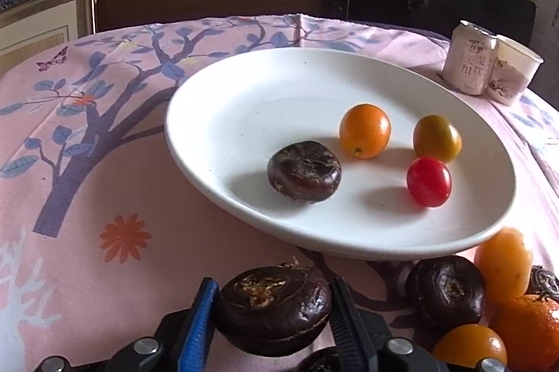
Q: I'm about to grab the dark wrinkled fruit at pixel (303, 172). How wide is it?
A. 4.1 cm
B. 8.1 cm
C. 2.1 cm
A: A
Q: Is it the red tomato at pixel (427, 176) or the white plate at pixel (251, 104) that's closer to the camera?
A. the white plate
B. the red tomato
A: B
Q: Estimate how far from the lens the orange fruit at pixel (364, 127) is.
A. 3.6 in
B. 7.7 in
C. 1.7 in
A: B
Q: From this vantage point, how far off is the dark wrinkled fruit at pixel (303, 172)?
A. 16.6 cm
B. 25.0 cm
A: A
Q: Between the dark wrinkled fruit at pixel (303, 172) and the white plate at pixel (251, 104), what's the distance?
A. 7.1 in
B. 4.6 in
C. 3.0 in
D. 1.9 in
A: B
